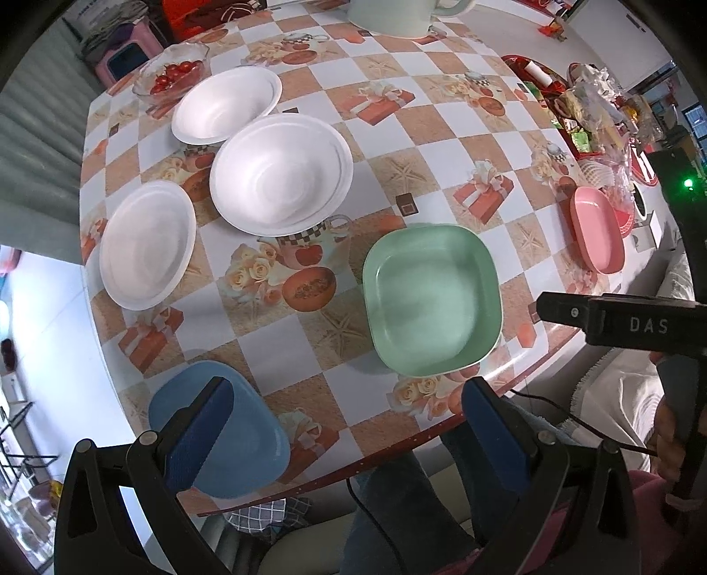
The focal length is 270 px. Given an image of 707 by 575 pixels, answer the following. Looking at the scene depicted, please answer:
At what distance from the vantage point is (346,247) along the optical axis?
25.5 centimetres

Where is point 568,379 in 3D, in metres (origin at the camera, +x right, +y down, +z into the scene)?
(0.940, 0.334, 0.850)

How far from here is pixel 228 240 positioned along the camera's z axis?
0.245 meters

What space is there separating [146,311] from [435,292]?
11.50 inches

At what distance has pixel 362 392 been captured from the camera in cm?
24.0

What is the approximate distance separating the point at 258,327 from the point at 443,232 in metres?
0.194

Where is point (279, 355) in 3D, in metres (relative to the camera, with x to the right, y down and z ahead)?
(-0.063, 0.050, 0.239)

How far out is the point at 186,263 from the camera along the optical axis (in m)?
0.206

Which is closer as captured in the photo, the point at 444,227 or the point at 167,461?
the point at 167,461

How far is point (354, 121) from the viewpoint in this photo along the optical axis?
0.269 metres

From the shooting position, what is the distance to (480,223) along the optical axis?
0.896ft

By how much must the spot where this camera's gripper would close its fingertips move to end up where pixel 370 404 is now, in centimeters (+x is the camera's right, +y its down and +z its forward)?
(2.0, 6.0, 10.9)

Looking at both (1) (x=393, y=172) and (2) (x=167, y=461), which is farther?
(1) (x=393, y=172)

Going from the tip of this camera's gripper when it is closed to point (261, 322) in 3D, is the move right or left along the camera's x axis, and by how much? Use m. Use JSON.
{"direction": "left", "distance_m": 0.079}

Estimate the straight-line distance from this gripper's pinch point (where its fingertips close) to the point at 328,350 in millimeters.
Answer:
113

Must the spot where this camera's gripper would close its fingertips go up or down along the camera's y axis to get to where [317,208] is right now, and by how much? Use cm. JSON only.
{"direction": "up", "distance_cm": 11.5}

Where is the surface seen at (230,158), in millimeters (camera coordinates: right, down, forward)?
(-111, -134, 214)

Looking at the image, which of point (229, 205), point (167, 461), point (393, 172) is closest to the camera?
point (167, 461)

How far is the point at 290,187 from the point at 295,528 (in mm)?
852

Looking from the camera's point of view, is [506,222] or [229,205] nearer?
[229,205]

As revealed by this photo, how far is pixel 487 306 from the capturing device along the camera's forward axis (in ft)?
0.791

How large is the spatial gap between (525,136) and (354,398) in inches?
16.82

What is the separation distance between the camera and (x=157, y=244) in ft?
0.747

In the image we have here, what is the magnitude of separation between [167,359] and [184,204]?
0.152 m

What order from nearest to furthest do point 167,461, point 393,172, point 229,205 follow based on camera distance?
point 167,461 < point 229,205 < point 393,172

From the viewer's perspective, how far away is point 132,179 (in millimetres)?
243

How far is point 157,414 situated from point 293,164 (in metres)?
0.280
